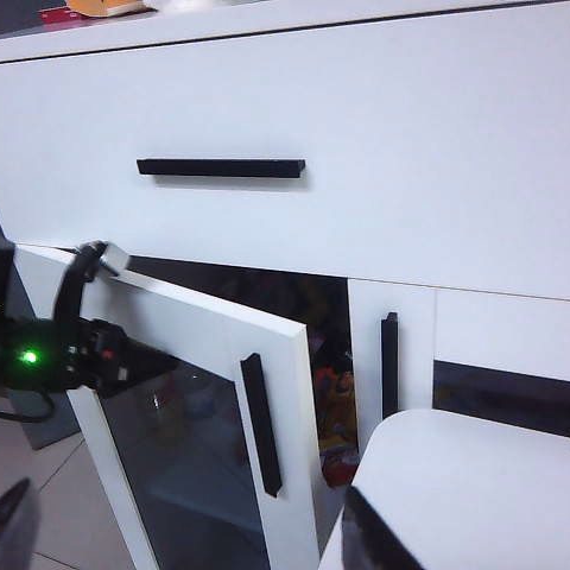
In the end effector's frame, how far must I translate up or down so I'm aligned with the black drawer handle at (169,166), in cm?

It's 7 cm down.

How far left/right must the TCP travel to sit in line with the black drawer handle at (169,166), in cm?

That's 6 cm left.

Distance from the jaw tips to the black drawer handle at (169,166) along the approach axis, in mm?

367 mm.

